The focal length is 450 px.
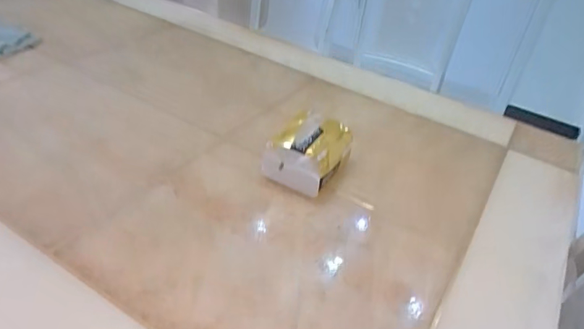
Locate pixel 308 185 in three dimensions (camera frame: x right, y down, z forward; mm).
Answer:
(23, 29, 635)

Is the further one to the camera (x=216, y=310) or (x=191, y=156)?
(x=191, y=156)

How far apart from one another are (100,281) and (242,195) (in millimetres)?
211

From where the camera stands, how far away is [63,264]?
1.712 ft

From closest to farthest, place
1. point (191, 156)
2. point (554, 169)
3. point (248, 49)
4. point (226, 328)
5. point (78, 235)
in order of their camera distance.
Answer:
point (226, 328) < point (78, 235) < point (191, 156) < point (554, 169) < point (248, 49)

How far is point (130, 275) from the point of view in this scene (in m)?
0.505

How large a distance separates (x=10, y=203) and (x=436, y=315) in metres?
0.545

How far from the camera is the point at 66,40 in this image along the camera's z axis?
103.5cm

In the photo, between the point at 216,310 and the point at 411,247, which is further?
the point at 411,247

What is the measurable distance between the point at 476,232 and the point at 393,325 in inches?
8.18

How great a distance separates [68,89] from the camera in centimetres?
87.1

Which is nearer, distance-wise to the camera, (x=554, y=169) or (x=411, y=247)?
(x=411, y=247)

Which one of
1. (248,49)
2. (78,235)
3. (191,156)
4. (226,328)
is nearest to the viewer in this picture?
(226,328)

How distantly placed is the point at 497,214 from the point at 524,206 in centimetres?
6.6

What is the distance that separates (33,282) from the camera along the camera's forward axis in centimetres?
49.8

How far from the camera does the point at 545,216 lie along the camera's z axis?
67.5cm

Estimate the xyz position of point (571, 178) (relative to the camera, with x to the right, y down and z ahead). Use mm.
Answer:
(493, 24, 775)

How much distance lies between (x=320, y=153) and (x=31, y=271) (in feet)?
1.220

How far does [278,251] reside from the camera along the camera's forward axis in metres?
0.565

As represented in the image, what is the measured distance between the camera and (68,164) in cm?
66.8

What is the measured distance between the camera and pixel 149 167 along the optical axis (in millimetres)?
653

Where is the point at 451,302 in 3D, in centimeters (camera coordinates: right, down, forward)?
(18.4, 15.7, 51.3)

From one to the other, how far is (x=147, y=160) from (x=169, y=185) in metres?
0.074
